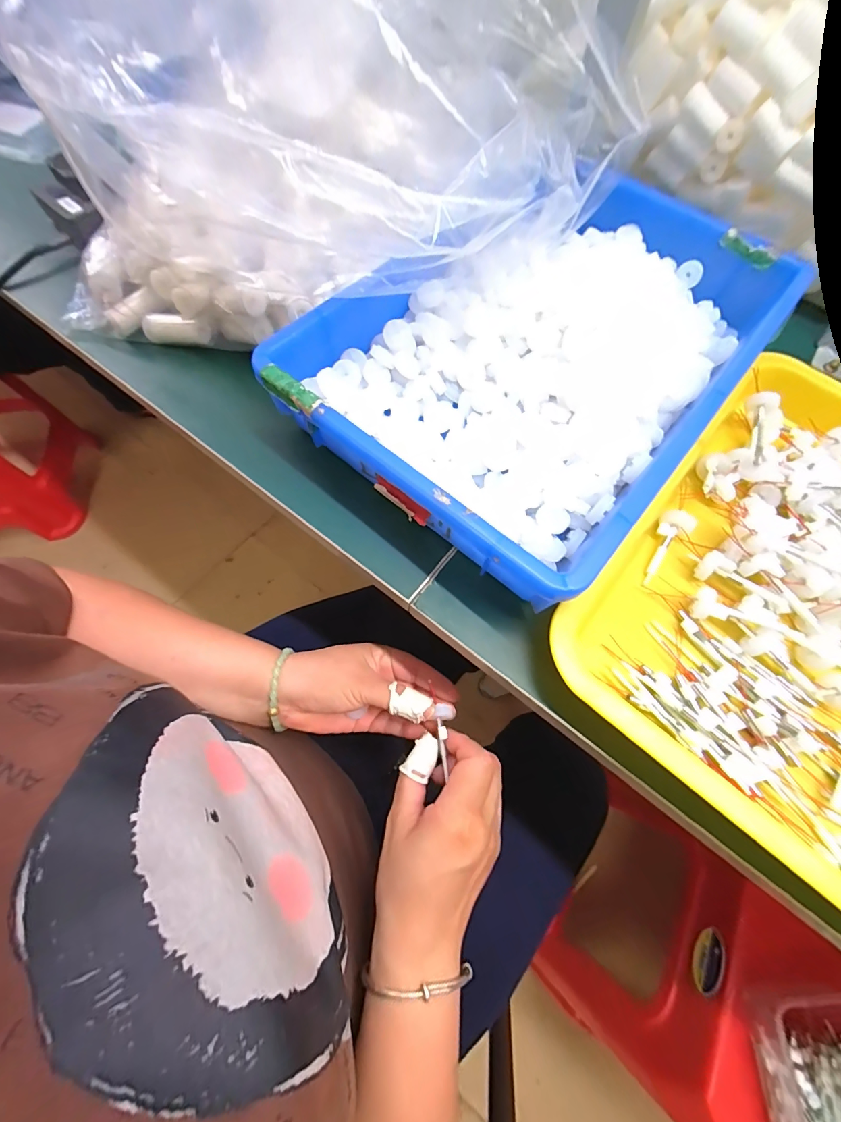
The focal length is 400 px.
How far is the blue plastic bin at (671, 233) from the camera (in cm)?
30.6
